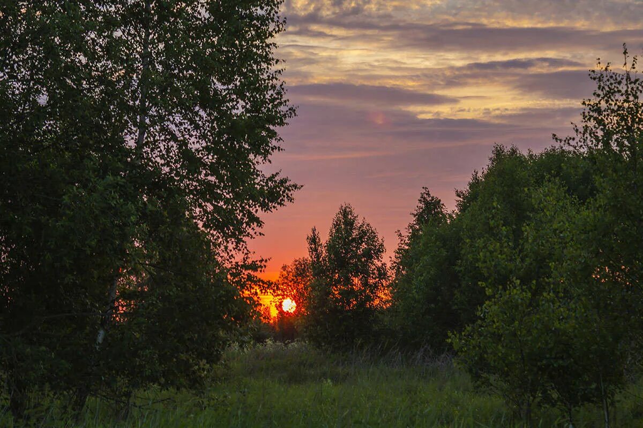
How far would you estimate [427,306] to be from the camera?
36.1 m

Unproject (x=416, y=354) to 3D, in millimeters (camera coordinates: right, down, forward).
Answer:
(5285, 7890, 33344)

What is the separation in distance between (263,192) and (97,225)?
19.1ft

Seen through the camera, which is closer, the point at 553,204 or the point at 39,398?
the point at 39,398

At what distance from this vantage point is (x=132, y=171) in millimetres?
14109

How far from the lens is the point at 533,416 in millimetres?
16797

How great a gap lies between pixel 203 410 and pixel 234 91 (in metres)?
8.48

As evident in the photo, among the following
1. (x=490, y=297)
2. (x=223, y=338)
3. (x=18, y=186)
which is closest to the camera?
(x=18, y=186)

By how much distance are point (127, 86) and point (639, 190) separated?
12.0 metres

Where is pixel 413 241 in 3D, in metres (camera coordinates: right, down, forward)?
(7.81, 2.29, 50.41)

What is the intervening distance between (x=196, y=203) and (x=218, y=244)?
4.09ft

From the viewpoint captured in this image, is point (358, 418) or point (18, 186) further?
point (358, 418)

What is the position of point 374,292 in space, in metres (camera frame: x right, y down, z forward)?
(3.40, 5.04, 38.03)

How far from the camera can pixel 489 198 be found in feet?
136

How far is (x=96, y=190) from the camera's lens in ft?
37.5

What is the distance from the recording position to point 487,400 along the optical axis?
2017cm

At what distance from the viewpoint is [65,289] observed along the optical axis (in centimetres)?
1306

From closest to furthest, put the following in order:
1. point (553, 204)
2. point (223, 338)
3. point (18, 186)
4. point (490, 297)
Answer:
point (18, 186)
point (223, 338)
point (553, 204)
point (490, 297)

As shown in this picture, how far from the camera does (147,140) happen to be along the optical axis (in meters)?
15.5

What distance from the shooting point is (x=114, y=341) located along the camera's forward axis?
1330 cm

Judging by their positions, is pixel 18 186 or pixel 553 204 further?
pixel 553 204

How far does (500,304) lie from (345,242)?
23.5m

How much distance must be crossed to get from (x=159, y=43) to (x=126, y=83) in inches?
66.6
